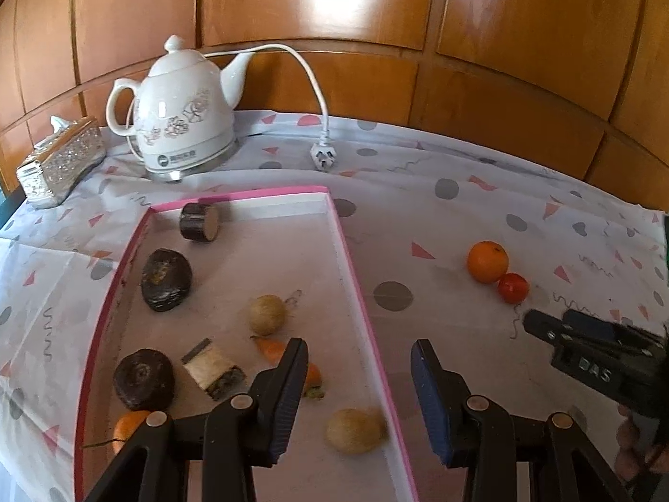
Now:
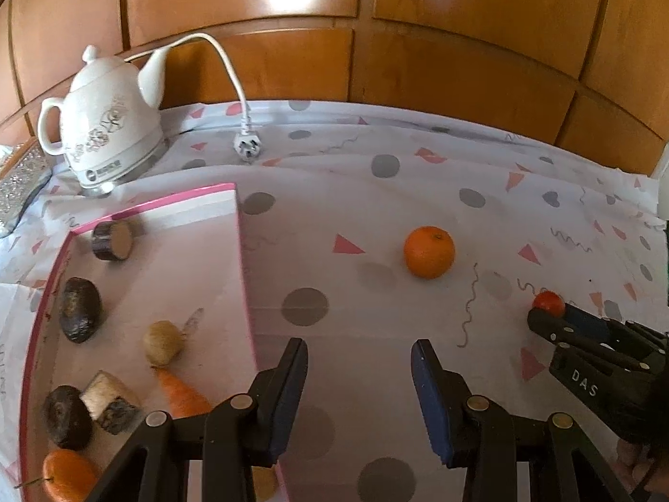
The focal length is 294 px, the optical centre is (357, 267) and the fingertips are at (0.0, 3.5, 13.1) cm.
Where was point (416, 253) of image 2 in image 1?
[479, 261]
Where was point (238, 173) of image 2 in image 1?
[320, 179]
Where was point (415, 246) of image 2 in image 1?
[478, 256]
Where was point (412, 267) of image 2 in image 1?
[474, 273]
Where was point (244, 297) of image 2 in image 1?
[352, 282]
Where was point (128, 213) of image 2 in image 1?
[217, 199]
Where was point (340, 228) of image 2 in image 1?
[414, 237]
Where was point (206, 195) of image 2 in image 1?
[299, 194]
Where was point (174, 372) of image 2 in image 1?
[278, 342]
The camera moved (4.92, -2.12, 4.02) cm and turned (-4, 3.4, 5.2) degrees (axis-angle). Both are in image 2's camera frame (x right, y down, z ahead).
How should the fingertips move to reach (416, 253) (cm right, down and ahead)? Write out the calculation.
Match in image 1: (479, 261)
Lens distortion: too large to triangulate
Depth by eye ≈ 20.6 cm
Right of the camera = (x - centre x) · depth / focal length = (416 - 357) · 20.6 / 294 = 4.1 cm
Down from the camera = (y - centre y) · depth / focal length = (253 - 267) · 20.6 / 294 = -1.0 cm
Offset = (right, down, depth) - fingertips = (4.1, -1.0, 20.6) - (0.0, 3.5, 13.1) = (4.1, -4.5, 7.5) cm
Between the fingers? no
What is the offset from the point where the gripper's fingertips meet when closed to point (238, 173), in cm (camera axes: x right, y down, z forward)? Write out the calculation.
Match in image 1: (320, 179)
Lens distortion: too large to triangulate
Depth by eye ≈ 26.2 cm
Right of the camera ≈ -11.7 cm
Down from the camera ≈ -9.2 cm
Offset = (right, down, depth) - fingertips = (-11.7, -9.2, 26.2) - (0.0, 3.5, 13.1) = (-11.7, -12.7, 13.1) cm
Between the fingers? no
